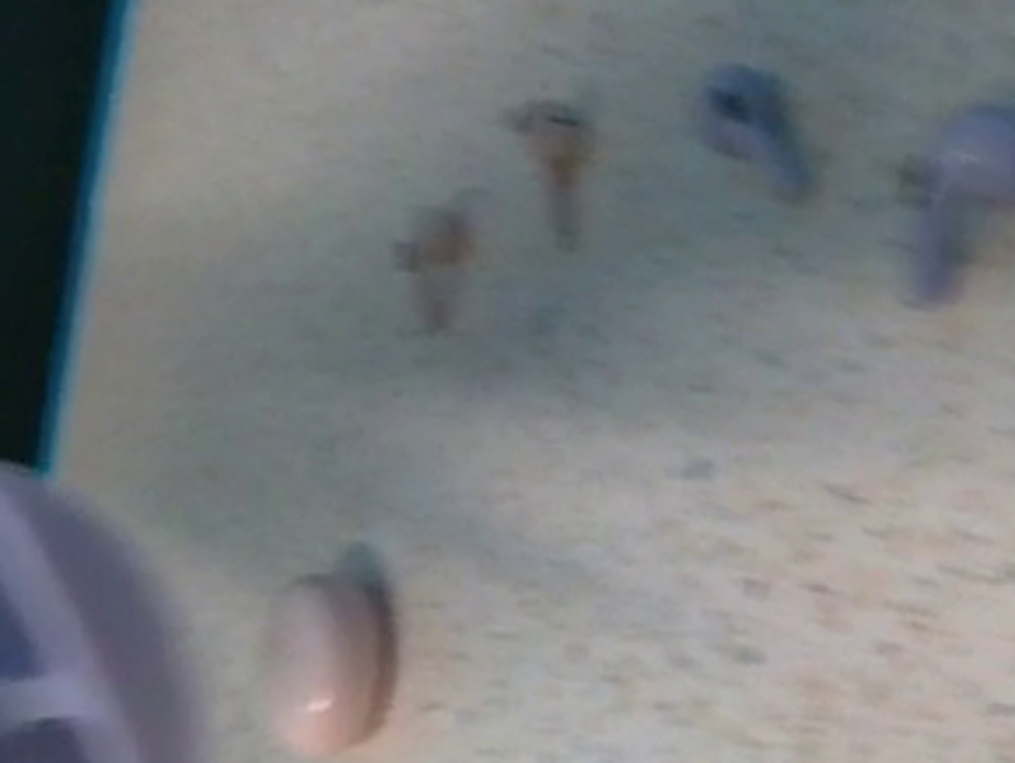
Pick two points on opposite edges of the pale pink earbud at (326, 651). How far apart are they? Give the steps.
Actual size: about 3.7 cm
Endpoints: (267, 651), (400, 651)
Apparent size = 400 - 267 = 133 px
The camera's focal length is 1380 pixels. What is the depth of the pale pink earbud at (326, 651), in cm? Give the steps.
Distance = focal length * actual size / apparent size = 1380 * 3.7 / 133 = 38.4 cm
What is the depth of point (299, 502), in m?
0.427
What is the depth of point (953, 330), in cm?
21.6
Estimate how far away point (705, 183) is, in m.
0.275
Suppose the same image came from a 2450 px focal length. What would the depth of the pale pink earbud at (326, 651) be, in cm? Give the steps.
Distance = focal length * actual size / apparent size = 2450 * 3.7 / 133 = 68.2 cm
